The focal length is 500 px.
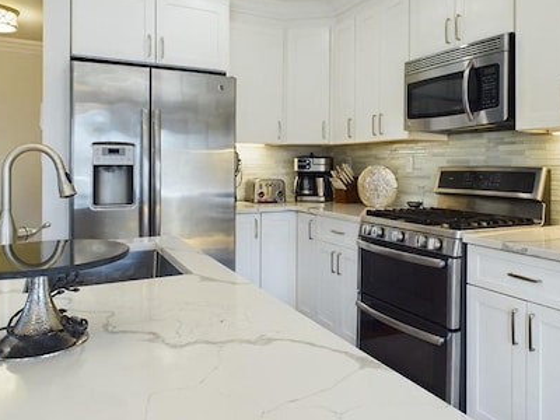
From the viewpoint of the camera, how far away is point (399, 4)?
2.93m

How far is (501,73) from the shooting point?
2.19 metres

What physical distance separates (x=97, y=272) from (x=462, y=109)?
5.94 ft

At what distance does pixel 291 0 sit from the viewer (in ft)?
12.2

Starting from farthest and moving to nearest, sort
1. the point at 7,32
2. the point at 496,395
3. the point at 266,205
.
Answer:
the point at 7,32
the point at 266,205
the point at 496,395

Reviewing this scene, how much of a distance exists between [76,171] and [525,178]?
236cm

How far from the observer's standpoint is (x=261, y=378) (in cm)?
78

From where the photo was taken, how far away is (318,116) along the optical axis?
3.81 meters

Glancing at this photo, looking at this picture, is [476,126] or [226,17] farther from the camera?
[226,17]

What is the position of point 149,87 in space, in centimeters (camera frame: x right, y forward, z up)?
(-75, 297, 72)

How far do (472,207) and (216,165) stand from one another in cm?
157

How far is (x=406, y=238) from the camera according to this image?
2.37 m

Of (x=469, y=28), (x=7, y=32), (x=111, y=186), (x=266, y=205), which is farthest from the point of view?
(x=7, y=32)

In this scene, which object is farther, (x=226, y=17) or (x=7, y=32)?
(x=7, y=32)

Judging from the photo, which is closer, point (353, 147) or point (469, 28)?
point (469, 28)

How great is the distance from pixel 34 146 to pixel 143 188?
5.63 ft

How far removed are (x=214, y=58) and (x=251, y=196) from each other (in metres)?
1.23

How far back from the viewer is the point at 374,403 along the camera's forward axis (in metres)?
0.68

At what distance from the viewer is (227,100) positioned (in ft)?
10.4

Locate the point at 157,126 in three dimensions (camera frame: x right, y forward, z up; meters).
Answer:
(-0.70, 2.98, 0.49)

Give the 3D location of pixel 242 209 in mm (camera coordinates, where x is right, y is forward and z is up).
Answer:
(-244, 3504, 13)

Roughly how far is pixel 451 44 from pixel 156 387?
2.36 meters

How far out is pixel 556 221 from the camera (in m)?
2.32
